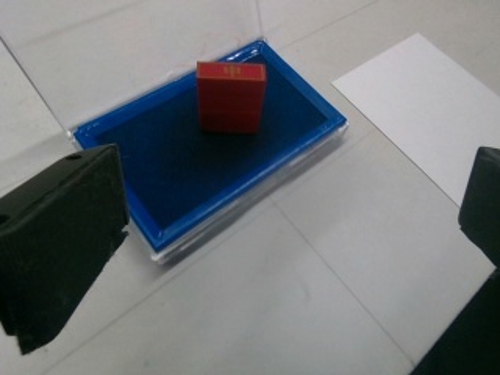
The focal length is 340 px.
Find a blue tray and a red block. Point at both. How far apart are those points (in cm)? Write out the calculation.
Blue tray: at (192, 169), depth ≈ 18.0 cm
Red block: at (230, 82), depth ≈ 17.3 cm
Difference in the image plane ≈ 4.9 cm
Depth difference = 18.0 - 17.3 = 0.7 cm
Total distance = sqrt(difference in the image plane^2 + depth difference^2) = sqrt(4.9^2 + 0.7^2) = 4.9 cm
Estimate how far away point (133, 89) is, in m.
0.215
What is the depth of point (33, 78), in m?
0.209
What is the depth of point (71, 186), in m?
0.068
